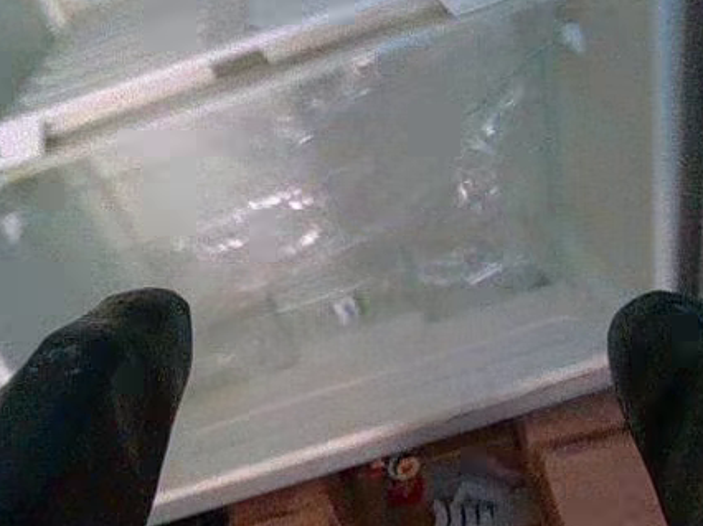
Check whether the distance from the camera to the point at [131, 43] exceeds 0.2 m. yes
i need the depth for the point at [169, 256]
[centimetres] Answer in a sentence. The distance from the camera to the point at [169, 256] is 48.7 cm.
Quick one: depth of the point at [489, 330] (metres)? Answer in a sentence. The range from the camera to the point at [489, 330] is 0.457 m.
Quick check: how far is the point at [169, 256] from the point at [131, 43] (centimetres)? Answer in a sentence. From the point at [169, 256] to the point at [131, 43] it is 14.8 cm.
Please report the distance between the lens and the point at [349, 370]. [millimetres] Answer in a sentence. From the lens, the point at [349, 370] is about 462 mm away.
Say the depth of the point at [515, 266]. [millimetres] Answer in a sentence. The point at [515, 266] has a depth from the camera of 481 mm.
